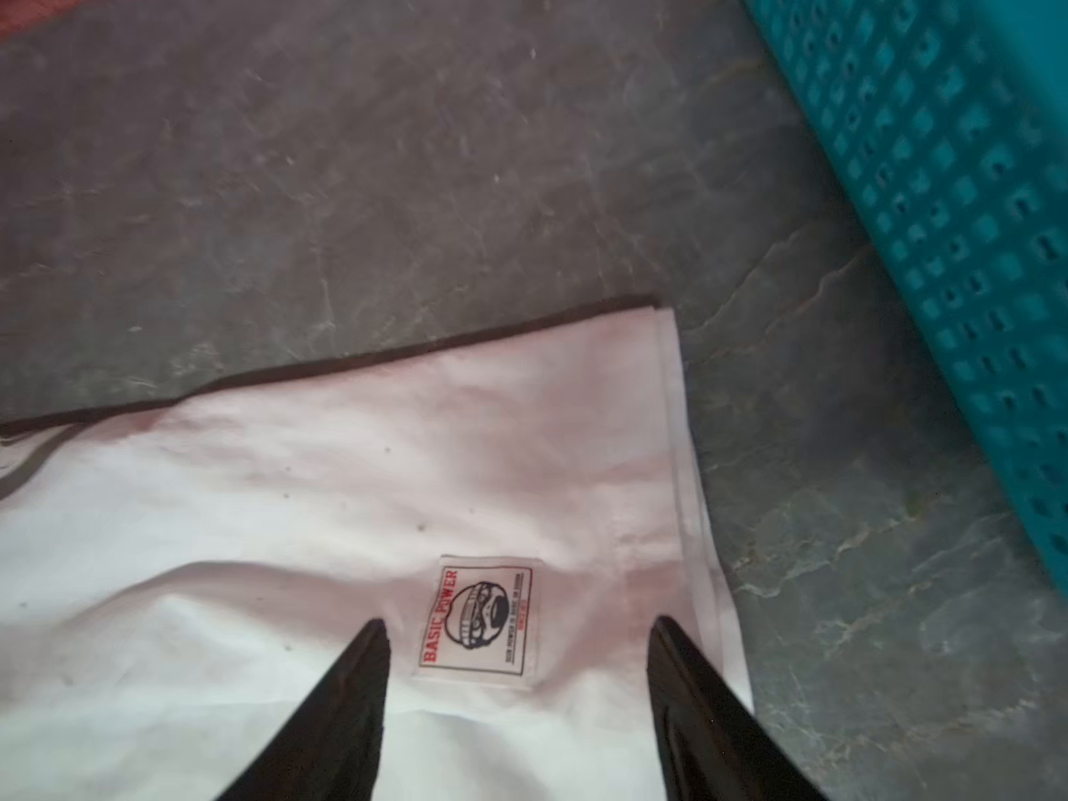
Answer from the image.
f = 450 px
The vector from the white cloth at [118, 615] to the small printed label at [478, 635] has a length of 15.6 cm.
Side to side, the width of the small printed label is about 3.9 cm.
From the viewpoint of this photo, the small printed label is 16.3 cm away.
